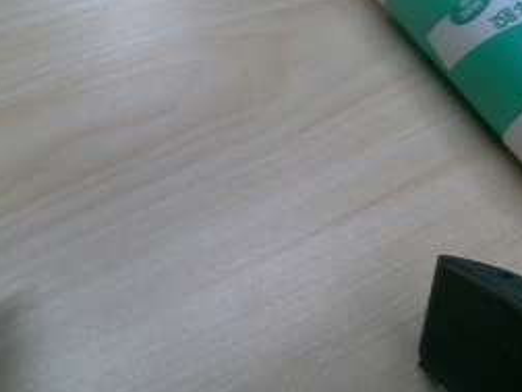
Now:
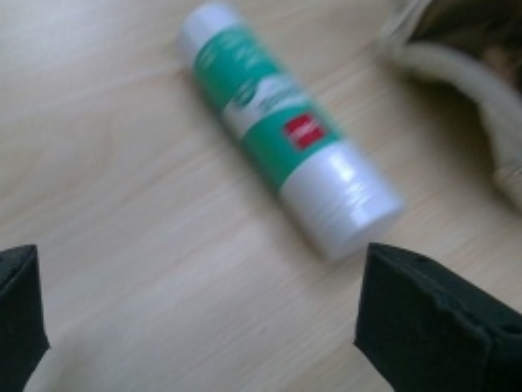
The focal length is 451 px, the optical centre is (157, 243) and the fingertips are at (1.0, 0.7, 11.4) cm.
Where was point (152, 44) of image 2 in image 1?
out of view
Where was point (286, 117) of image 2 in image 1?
out of view
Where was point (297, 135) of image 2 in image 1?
out of view
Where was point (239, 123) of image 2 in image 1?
[454, 45]
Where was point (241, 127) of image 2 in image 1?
[456, 50]
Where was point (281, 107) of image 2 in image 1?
out of view
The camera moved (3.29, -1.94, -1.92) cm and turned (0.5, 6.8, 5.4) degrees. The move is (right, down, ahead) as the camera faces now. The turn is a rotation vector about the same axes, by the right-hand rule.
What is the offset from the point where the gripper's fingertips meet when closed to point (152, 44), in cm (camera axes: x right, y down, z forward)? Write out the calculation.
Match in image 1: out of view, so can't triangulate
Depth by eye ≈ 18.5 cm
Right of the camera = (x - centre x) · depth / focal length = (152 - 157) · 18.5 / 451 = -0.2 cm
Down from the camera = (y - centre y) · depth / focal length = (44 - 243) · 18.5 / 451 = -8.2 cm
From the fingertips = (right, down, depth) - fingertips = (-0.2, -8.2, 18.5) - (1.0, 0.7, 11.4) = (-1.2, -8.9, 7.1) cm
Would the fingertips close on that exact spot? no
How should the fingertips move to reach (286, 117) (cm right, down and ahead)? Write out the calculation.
Match in image 1: out of view, so can't triangulate
Depth by eye ≈ 13.4 cm
Right of the camera = (x - centre x) · depth / focal length = (286 - 157) · 13.4 / 451 = 3.8 cm
Down from the camera = (y - centre y) · depth / focal length = (117 - 243) · 13.4 / 451 = -3.7 cm
From the fingertips = (right, down, depth) - fingertips = (3.8, -3.7, 13.4) - (1.0, 0.7, 11.4) = (2.8, -4.4, 2.0) cm
Would the fingertips close on that exact spot? no
